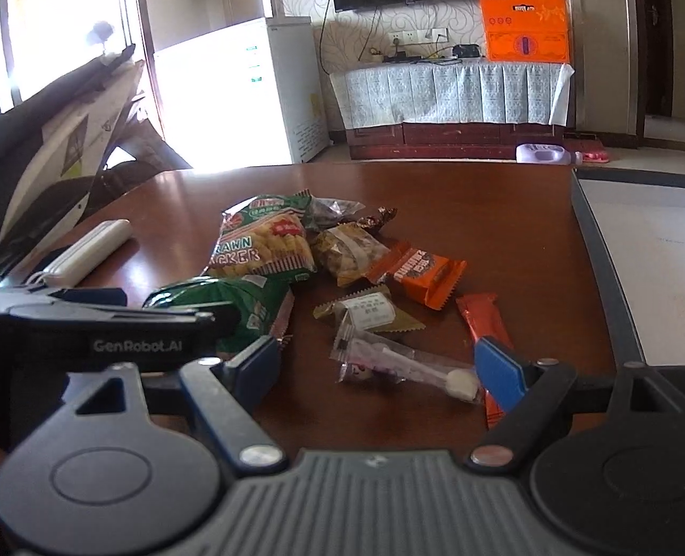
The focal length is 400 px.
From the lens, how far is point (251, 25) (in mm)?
1732

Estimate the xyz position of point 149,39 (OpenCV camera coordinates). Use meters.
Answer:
(-1.321, -1.529, 2.047)

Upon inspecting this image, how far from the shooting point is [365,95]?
198.1 cm

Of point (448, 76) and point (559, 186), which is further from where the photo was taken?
point (448, 76)

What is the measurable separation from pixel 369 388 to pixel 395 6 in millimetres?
2455

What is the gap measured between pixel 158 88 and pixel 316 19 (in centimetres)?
114.3

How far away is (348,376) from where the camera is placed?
0.855ft

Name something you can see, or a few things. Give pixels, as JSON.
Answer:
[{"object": "clear-wrapped candy", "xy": [408, 371]}, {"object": "green bag", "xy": [244, 302]}]

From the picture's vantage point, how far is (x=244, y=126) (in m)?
2.116

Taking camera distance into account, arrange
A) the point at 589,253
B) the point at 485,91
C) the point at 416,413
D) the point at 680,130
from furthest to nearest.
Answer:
1. the point at 680,130
2. the point at 485,91
3. the point at 589,253
4. the point at 416,413

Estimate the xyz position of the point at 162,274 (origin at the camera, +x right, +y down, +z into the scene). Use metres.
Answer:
(-0.214, -0.001, 0.440)

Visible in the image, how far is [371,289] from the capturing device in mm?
318

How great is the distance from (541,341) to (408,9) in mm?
2399

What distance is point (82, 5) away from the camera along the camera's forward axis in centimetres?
159.8

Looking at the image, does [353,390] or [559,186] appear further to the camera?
[559,186]

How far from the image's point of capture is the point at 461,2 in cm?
182.9

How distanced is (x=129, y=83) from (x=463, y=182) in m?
1.259

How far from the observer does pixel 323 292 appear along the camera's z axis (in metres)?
0.350
